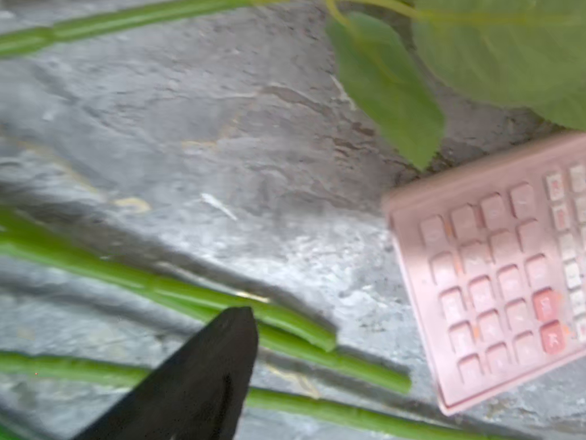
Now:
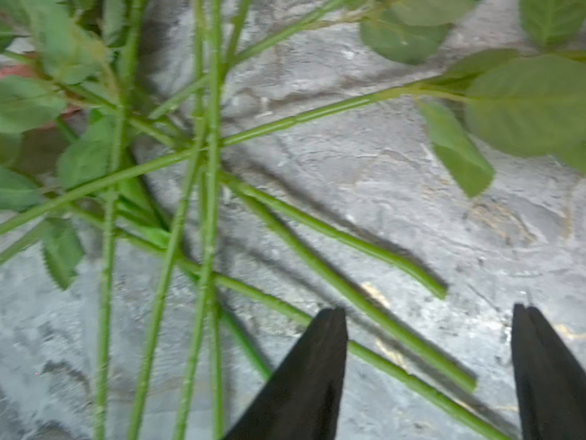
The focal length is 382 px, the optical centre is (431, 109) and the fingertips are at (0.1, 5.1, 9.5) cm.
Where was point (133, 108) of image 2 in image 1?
out of view
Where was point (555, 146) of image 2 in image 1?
[550, 89]
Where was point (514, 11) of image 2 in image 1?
out of view
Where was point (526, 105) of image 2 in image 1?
[504, 26]
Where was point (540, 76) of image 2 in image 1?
out of view
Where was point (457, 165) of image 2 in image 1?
[404, 110]
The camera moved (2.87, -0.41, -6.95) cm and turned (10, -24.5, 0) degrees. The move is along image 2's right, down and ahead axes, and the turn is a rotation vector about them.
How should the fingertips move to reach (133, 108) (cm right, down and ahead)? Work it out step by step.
Match in image 1: out of view, so can't triangulate
Depth by eye ≈ 23.6 cm
Right of the camera = (x - centre x) * depth / focal length = (133 - 431) * 23.6 / 382 = -18.4 cm
Down from the camera = (y - centre y) * depth / focal length = (108 - 109) * 23.6 / 382 = -0.1 cm
From the fingertips = (right, down, depth) - fingertips = (-18.4, -0.1, 23.6) - (0.1, 5.1, 9.5) = (-18.5, -5.2, 14.1) cm
Between the fingers? no
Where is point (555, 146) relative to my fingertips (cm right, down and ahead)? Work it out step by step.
Match in image 1: (550, 89)
Lens distortion: small
Corrected for the turn = (550, 89) rotated by (-10, 24.5, 0) degrees = (775, 161)
Parallax in x = 775 - 555 = 220 px
Pixels from centre = 775 - 431 = 344 px
Depth = (focal length * move right - pixels from centre * move ahead) / parallax = (382 * 2.87 - 344 * (-6.95)) / 220 = (1096.34 - (-2390.8)) / 220 = 3487.14 / 220 = 15.9 cm
Right of the camera = (x - centre x) * depth / focal length = (555 - 431) * 15.9 / 382 = 5.2 cm
Down from the camera = (y - centre y) * depth / focal length = (146 - 109) * 15.9 / 382 = 1.5 cm
From the fingertips = (right, down, depth) - fingertips = (5.2, 1.5, 15.9) - (0.1, 5.1, 9.5) = (5.1, -3.6, 6.4) cm
Between the fingers? no
